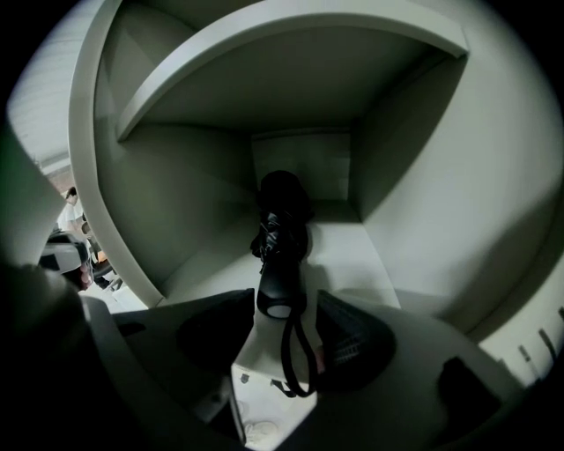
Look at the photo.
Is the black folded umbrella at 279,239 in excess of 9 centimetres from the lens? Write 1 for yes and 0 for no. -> 1
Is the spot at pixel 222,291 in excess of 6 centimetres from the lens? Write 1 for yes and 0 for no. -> 1
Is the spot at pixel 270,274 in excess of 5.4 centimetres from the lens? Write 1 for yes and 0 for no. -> 1
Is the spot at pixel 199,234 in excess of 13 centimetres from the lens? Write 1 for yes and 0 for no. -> 1
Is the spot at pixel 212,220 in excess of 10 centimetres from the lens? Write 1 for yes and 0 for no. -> 1
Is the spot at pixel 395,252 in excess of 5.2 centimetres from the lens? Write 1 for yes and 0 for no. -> 1
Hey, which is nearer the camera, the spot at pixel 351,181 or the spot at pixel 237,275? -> spot at pixel 237,275
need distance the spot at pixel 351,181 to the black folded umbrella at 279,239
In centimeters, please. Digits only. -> 30.4
